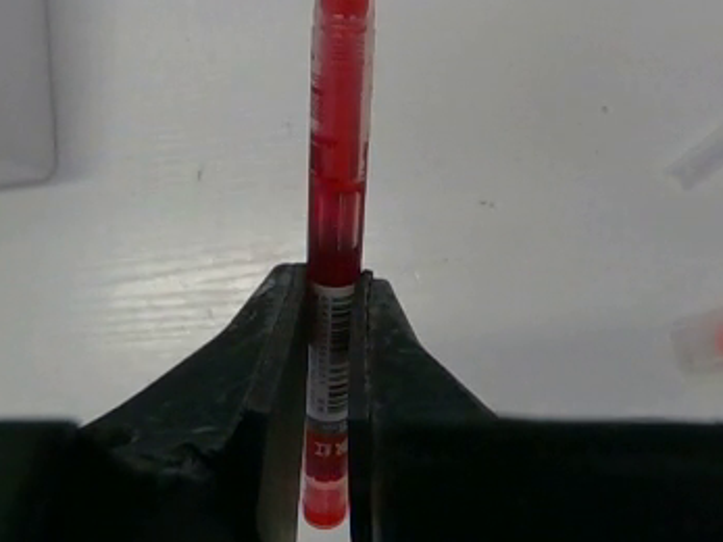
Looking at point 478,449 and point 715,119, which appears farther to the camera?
point 715,119

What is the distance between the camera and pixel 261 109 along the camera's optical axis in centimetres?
41.0

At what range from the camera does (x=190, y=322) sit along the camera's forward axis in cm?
40.3

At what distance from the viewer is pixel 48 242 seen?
16.06 inches

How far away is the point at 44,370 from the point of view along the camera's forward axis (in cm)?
40.3

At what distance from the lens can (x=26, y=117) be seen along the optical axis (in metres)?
0.370

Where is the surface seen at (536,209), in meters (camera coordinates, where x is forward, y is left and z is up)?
(0.402, -0.086, 0.031)

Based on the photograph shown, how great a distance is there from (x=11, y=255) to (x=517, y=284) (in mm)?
251

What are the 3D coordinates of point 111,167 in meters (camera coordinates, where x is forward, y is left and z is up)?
(0.410, 0.126, 0.052)

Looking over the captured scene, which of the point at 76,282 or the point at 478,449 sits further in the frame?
the point at 76,282

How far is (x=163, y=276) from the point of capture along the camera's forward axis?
0.405 meters

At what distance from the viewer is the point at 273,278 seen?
5.56 inches

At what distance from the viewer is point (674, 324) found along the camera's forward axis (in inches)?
15.61

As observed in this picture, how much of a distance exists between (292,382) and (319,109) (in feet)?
0.171

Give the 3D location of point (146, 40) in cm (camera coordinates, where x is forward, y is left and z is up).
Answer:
(41.4, 11.1, 11.9)

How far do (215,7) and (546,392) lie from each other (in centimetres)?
25.5

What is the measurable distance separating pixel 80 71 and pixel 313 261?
0.322 meters

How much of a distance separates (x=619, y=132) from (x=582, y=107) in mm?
22

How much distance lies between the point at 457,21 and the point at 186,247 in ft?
0.584

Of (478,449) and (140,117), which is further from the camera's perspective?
(140,117)

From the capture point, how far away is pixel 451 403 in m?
0.088
